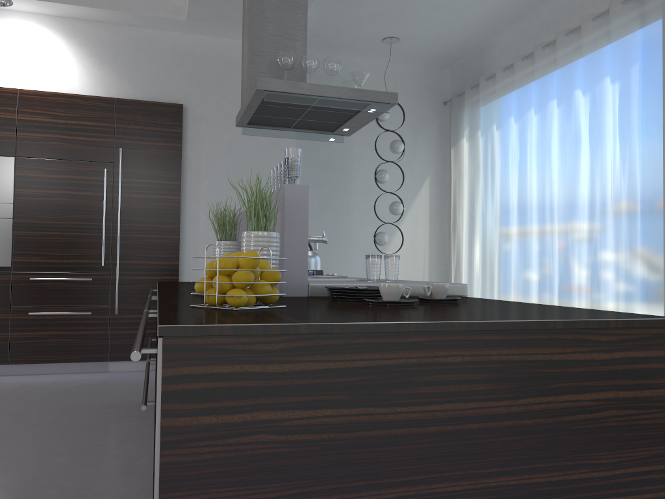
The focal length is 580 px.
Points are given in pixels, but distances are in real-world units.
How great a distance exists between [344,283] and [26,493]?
1.61 metres

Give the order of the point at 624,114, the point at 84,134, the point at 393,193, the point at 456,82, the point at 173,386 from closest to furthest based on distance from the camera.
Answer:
1. the point at 173,386
2. the point at 624,114
3. the point at 84,134
4. the point at 393,193
5. the point at 456,82

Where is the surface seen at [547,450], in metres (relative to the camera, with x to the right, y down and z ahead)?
(0.50, 0.47, 1.34)

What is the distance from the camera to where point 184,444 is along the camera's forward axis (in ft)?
3.61

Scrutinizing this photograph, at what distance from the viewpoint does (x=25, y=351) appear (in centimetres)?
499

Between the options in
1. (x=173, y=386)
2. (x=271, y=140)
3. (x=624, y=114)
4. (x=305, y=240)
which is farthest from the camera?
(x=271, y=140)

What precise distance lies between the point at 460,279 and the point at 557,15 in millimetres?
2992

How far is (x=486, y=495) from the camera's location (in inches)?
50.6

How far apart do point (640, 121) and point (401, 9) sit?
2502 mm

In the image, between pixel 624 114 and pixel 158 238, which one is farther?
pixel 158 238

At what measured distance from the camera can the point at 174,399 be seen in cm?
110

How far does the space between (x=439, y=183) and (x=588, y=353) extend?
5.99 m

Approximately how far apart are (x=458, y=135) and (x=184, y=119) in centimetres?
326

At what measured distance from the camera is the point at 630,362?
1412mm

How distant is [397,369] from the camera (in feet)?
4.05

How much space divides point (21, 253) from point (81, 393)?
148cm

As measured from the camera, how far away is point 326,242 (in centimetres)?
299

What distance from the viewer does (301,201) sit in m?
2.30

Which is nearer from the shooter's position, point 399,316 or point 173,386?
point 173,386

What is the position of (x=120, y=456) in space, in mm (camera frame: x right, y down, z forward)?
(-1075, 1049, 2919)

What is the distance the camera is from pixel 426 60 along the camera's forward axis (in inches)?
275

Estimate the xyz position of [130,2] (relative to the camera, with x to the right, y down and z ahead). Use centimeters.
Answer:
(-178, -219, 509)
